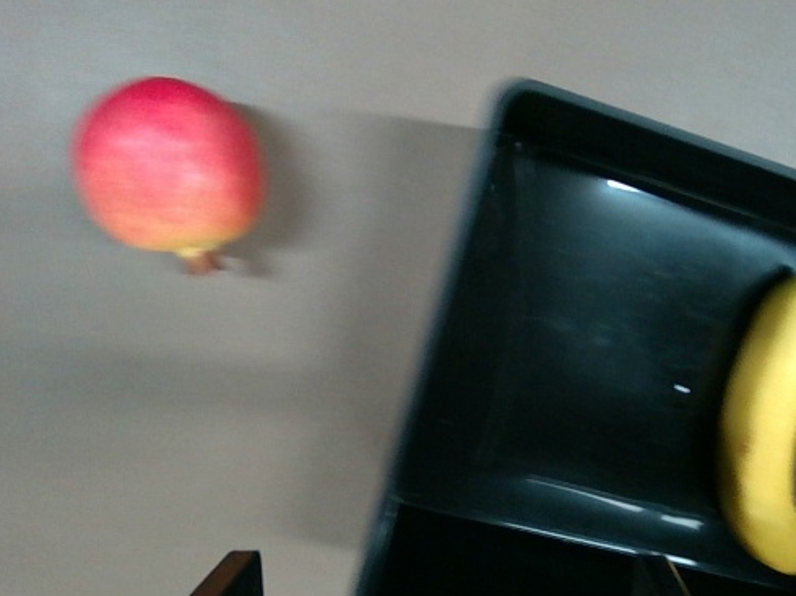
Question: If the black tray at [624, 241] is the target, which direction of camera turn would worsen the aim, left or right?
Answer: Left

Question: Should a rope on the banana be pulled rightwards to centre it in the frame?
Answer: No

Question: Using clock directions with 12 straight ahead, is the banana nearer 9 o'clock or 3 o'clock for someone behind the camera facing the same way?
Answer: 3 o'clock

